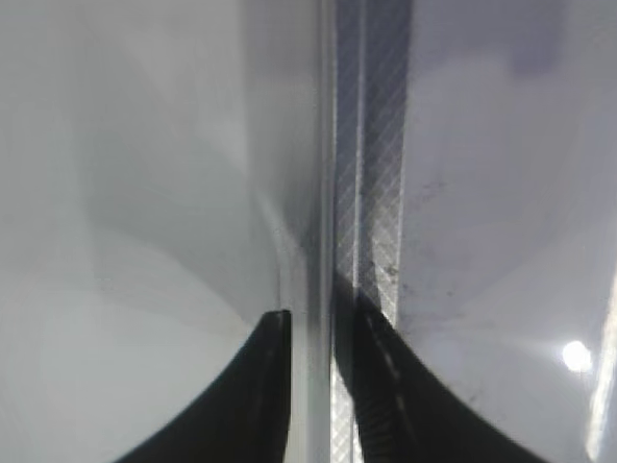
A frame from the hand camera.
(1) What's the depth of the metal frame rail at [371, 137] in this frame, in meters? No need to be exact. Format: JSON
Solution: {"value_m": 0.11}
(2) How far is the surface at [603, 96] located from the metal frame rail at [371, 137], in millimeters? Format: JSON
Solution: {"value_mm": 55}
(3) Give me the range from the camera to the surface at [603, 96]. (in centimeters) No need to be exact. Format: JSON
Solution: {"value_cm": 12}
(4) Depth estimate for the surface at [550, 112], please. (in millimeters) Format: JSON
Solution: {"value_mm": 116}
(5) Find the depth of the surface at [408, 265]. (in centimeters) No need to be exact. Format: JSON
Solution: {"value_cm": 12}
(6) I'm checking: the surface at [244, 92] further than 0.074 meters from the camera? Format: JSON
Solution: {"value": true}
